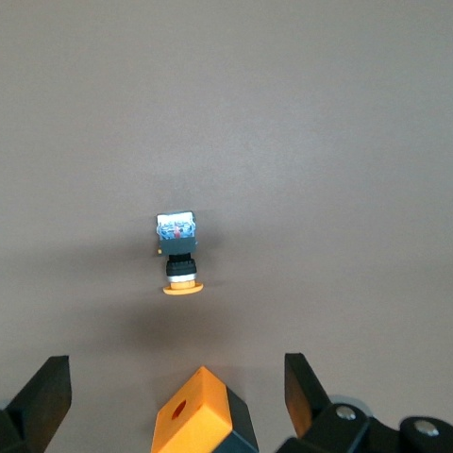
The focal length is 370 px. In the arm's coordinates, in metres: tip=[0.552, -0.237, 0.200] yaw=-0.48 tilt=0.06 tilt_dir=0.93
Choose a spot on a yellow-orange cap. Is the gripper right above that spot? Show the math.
Yellow-orange cap: at (182, 288)
Where the gripper would land: (186, 280)
Offset right in the image ≈ -0.004 m
Offset up in the image ≈ -0.008 m
Image right, in the arm's axes = (cos(yaw), sin(yaw)) = (cos(-0.48), sin(-0.48)) = (0.887, -0.462)
Image up, in the arm's axes = (-sin(yaw), cos(yaw)) = (0.462, 0.887)
Move = offset right × image right + offset up × image up = -0.004 × (0.887, -0.462) + (-0.008) × (0.462, 0.887) = (-0.007, -0.005) m
Goal = tip + move = (0.552, -0.237) + (-0.007, -0.005) = (0.545, -0.242) m
Distance to move = √((-0.007)² + (-0.005)²) = 0.009 m
Lined up (within 0.02 m)? 0.009 < 0.02, so yes
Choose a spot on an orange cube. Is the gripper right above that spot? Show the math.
Orange cube: at (199, 415)
Where the gripper would land: (186, 280)
Offset right in the image ≈ 0.011 m
Offset up in the image ≈ -0.106 m
Image right, in the arm's axes = (cos(yaw), sin(yaw)) = (cos(-0.48), sin(-0.48)) = (0.887, -0.462)
Image up, in the arm's axes = (-sin(yaw), cos(yaw)) = (0.462, 0.887)
Move = offset right × image right + offset up × image up = 0.011 × (0.887, -0.462) + (-0.106) × (0.462, 0.887) = (-0.039, -0.099) m
Goal = tip + move = (0.552, -0.237) + (-0.039, -0.099) = (0.513, -0.336) m
Distance to move = √((-0.039)² + (-0.099)²) = 0.106 m
Lined up (within 0.02 m)? 0.106 ≥ 0.02, so no
